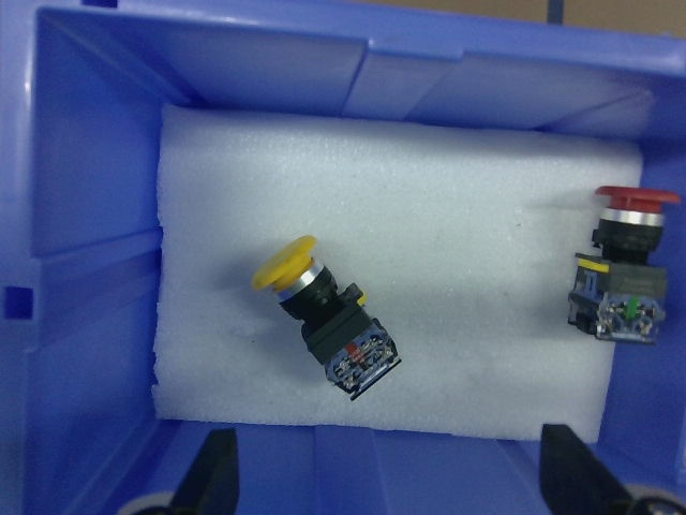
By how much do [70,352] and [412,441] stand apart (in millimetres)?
177

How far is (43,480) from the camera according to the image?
0.167 meters

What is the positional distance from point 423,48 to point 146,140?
14.4cm

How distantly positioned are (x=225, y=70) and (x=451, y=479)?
0.697 feet

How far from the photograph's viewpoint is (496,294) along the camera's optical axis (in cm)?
27.7

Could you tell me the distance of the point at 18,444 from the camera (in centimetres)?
15.4

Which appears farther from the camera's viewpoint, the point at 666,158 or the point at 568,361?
the point at 568,361

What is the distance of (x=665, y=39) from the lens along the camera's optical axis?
0.510 feet

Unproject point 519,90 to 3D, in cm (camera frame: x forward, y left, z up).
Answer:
(19.1, -6.7, 6.5)

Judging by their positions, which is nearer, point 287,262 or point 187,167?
point 287,262

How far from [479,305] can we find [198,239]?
0.157 m

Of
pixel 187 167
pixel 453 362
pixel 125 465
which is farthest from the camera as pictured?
pixel 453 362

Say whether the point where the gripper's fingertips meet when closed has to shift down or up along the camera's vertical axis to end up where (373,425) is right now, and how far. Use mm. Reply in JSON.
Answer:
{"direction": "down", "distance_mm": 36}

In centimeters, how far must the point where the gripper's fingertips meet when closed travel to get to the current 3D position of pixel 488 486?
11.2

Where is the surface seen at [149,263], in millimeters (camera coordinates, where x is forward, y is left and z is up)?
(250, 99, -2)

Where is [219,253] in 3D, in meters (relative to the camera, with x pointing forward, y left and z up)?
(0.265, 0.068, 0.003)

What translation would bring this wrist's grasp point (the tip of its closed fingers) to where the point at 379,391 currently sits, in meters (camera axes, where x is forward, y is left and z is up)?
(0.120, -0.007, -0.017)

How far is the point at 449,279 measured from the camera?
27.4 centimetres

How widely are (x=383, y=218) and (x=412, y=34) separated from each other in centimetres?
12.6

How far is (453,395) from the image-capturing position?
0.283 m

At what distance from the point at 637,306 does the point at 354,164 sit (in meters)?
0.161

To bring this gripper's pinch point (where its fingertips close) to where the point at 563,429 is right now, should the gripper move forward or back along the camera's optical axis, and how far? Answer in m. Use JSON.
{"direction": "back", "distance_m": 0.023}

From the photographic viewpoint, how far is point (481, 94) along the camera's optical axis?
20.1 centimetres

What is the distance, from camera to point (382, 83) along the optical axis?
0.623 ft

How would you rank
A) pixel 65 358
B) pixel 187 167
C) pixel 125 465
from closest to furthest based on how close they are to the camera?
pixel 65 358 → pixel 125 465 → pixel 187 167

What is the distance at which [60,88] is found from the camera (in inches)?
6.28
